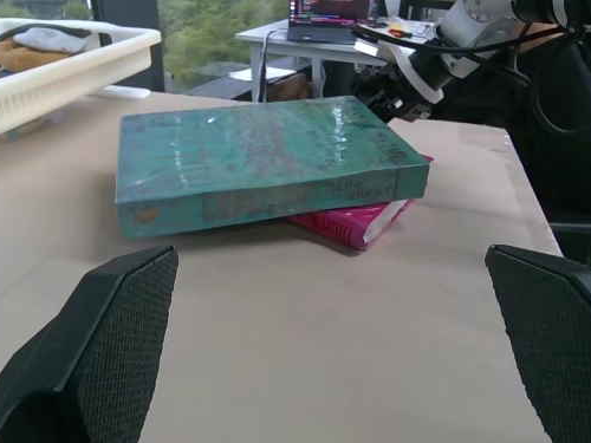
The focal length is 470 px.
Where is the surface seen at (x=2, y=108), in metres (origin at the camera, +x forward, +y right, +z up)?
(0.403, -0.258, 0.101)

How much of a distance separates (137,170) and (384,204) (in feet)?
0.642

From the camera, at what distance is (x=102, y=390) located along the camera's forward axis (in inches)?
2.54

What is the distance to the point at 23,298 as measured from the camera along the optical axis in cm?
29.5

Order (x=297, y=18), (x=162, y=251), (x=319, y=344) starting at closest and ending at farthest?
(x=162, y=251) < (x=319, y=344) < (x=297, y=18)

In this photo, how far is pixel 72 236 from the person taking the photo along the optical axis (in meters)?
0.363

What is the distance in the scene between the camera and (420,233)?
0.391 metres

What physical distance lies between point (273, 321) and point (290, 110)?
251 mm

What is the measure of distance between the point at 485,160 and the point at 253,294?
1.152 feet

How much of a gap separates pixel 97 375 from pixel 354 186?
0.308 meters

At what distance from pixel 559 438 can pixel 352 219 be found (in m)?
0.286

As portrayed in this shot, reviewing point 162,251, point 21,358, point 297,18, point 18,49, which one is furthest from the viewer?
point 297,18

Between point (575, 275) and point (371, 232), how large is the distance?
287 mm

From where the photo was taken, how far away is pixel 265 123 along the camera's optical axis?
1.445 feet

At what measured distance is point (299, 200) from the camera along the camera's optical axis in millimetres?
352

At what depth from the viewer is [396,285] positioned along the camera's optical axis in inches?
12.86

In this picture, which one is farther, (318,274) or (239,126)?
(239,126)

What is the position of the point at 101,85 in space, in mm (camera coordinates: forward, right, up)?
(559, -236, 165)

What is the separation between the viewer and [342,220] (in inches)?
14.23

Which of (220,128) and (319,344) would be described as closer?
(319,344)

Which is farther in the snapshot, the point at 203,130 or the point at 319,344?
the point at 203,130

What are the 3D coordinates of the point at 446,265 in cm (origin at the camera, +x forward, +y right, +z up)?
(35.2, 11.4, -3.3)

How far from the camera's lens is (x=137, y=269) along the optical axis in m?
0.081
